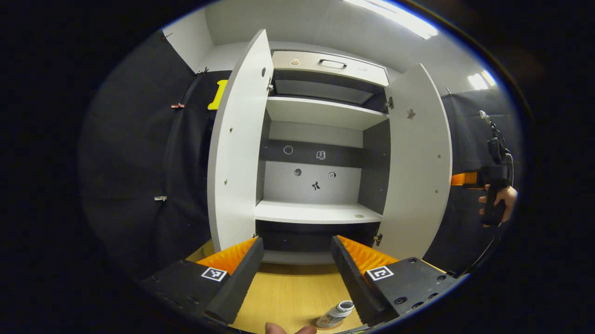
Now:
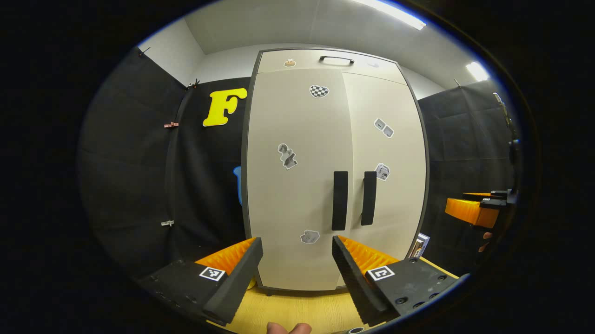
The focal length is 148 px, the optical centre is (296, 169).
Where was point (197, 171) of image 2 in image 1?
[196, 151]
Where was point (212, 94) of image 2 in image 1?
[219, 82]
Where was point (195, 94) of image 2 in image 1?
[202, 81]
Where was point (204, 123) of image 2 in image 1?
[209, 107]
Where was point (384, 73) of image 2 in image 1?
[372, 77]
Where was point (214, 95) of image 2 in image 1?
[221, 83]
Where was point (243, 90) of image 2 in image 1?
hidden
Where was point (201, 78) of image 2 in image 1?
[209, 66]
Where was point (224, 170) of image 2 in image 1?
hidden
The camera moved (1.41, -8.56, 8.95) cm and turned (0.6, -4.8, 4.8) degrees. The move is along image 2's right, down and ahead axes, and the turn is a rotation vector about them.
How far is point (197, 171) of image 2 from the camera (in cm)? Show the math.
In image 1: (196, 151)
Lens distortion: too large to triangulate
Estimated depth ≈ 72.9 cm
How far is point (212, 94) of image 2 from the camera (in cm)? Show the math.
In image 1: (219, 82)
Lens distortion: too large to triangulate
Estimated depth ≈ 75.3 cm
